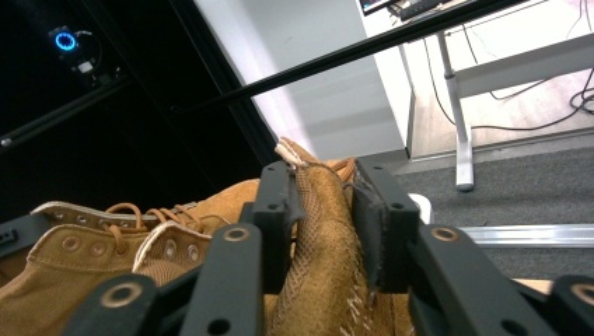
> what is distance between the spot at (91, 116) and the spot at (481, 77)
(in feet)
About 5.3 ft apart.
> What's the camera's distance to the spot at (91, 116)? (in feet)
Roughly 3.6 ft from the viewpoint.
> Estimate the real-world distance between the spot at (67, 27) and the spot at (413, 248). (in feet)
Looks like 4.4 ft.
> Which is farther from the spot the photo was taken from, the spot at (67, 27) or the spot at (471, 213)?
The spot at (471, 213) is deeper.
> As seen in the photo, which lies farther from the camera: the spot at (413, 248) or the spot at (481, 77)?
The spot at (481, 77) sits farther back.
